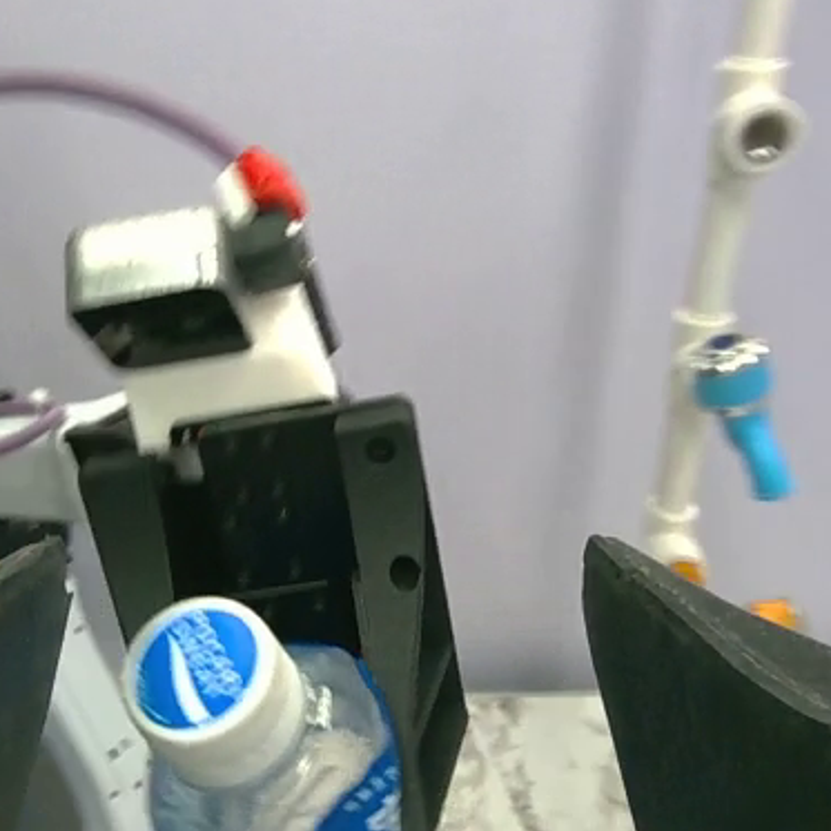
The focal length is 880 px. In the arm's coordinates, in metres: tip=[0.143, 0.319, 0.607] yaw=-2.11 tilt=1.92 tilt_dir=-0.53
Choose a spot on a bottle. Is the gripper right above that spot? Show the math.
Bottle: pixel (272, 785)
Going straight down, the gripper lands at: (324, 822)
Offset right in the picture ~ -0.011 m
Offset up in the picture ~ -0.002 m
Picture right, in the arm's axes = (cos(yaw), sin(yaw)) = (cos(-2.11), sin(-2.11)) = (-0.513, -0.858)
Picture up, in the arm's axes = (-sin(yaw), cos(yaw)) = (0.858, -0.513)
Move = offset right * picture right + offset up * picture up = -0.011 * (-0.513, -0.858) + (-0.002) * (0.858, -0.513) = (0.004, 0.010) m
New position = tip + move = (0.143, 0.319) + (0.004, 0.010) = (0.147, 0.329) m
Length of the move = sqrt(0.004**2 + 0.010**2) = 0.011 m
Lined up (within 0.02 m)? 0.011 < 0.02, so yes
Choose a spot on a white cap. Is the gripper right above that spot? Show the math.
White cap: pixel (212, 689)
Going straight down, the gripper lands at: (324, 822)
Offset right in the picture ~ -0.020 m
Offset up in the picture ~ -0.005 m, after correcting for the viewing angle (in raw pixels, the point is above the landing spot)
Picture right, in the arm's axes = (cos(yaw), sin(yaw)) = (cos(-2.11), sin(-2.11)) = (-0.513, -0.858)
Picture up, in the arm's axes = (-sin(yaw), cos(yaw)) = (0.858, -0.513)
Move = offset right * picture right + offset up * picture up = -0.020 * (-0.513, -0.858) + (-0.005) * (0.858, -0.513) = (0.006, 0.020) m
New position = tip + move = (0.143, 0.319) + (0.006, 0.020) = (0.149, 0.339) m
Length of the move = sqrt(0.006**2 + 0.020**2) = 0.021 m
Lined up (within 0.02 m)? 0.021 >= 0.02, so no
